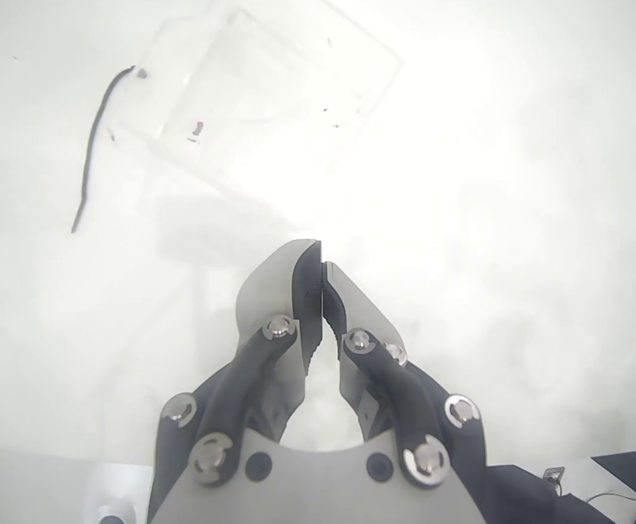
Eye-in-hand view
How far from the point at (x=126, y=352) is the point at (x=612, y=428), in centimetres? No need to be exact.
43
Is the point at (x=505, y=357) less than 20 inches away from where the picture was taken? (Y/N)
Y.
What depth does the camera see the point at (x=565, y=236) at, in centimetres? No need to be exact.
21
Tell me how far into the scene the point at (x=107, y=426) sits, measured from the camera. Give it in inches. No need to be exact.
7
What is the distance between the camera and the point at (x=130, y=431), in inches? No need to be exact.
7
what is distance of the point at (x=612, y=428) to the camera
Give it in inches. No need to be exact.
10
